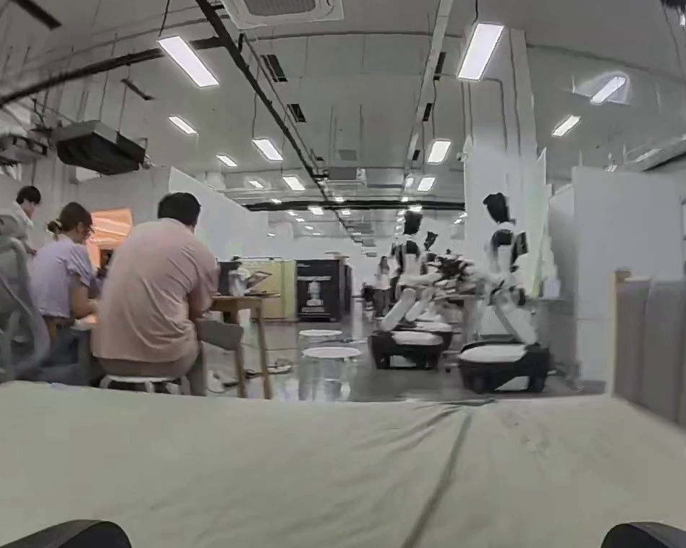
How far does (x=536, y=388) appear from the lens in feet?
8.94

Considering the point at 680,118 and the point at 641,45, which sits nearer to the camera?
the point at 641,45

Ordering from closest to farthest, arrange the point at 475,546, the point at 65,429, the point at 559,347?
the point at 475,546, the point at 65,429, the point at 559,347

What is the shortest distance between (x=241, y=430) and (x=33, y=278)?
1.53 meters

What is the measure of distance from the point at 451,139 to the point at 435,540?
7361 millimetres

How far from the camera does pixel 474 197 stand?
5710mm

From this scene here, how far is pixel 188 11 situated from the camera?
4851 mm

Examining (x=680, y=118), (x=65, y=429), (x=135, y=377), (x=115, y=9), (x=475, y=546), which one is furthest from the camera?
(x=680, y=118)

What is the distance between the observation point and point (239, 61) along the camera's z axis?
458.3 cm

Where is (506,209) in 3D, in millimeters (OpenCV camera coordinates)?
(1268, -529, 3040)

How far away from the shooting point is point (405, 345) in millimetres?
3776

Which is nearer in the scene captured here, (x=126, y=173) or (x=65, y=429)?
(x=65, y=429)

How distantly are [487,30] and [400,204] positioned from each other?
173.29 inches

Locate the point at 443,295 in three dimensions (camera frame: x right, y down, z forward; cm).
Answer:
(98.7, 20.2, 398.2)

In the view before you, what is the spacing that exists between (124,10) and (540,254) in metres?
6.35

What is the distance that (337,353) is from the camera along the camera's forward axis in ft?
7.01

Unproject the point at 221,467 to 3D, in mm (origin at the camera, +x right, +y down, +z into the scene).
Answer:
(-214, 325, 634)

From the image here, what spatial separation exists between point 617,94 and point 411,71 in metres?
3.76

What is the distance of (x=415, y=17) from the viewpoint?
5431 mm

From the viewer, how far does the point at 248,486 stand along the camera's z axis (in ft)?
1.86

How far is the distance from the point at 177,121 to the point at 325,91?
9.430ft

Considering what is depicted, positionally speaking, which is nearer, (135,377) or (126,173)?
(135,377)

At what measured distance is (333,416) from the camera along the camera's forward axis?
938mm
